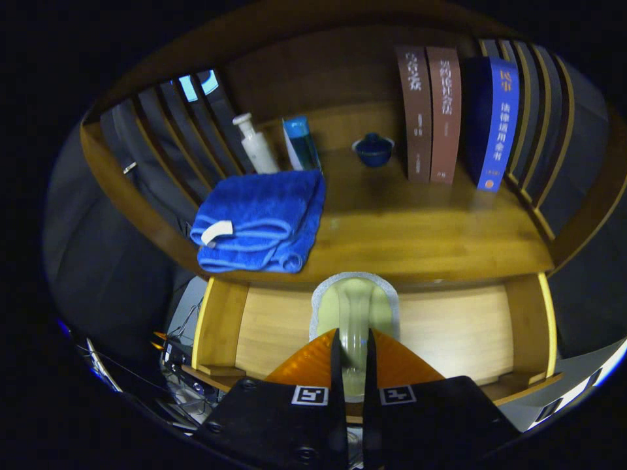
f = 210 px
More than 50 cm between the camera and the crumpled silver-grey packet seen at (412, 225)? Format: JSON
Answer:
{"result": null}
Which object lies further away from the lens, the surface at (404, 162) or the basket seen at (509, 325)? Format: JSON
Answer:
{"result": null}
How distant is the surface at (277, 183) from the open light-wood drawer seen at (455, 326)? (in cm) Format: JSON
Answer:
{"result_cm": 36.6}
